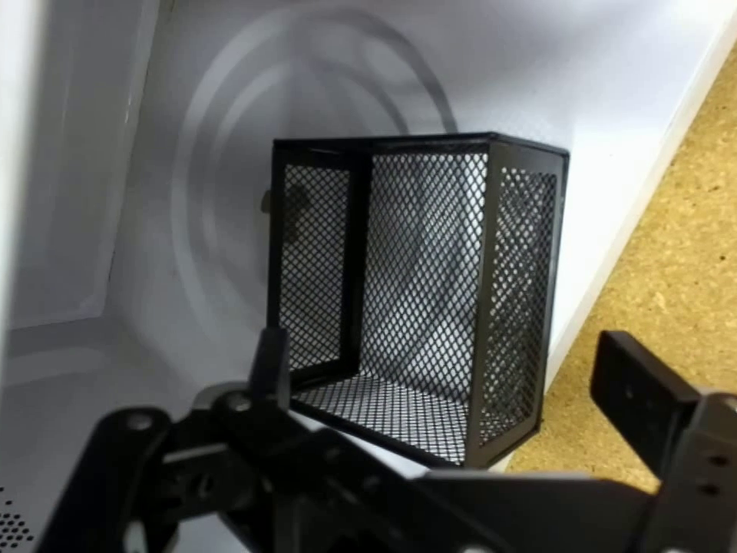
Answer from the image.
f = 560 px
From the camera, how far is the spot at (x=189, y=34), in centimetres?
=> 36.1 centimetres.
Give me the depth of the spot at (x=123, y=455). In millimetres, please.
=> 95 millimetres.
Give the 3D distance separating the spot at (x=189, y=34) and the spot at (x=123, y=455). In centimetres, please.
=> 33.4 centimetres.
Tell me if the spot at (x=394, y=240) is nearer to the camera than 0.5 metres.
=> Yes.
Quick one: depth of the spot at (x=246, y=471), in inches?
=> 4.4 inches.
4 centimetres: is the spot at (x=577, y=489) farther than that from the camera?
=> Yes.
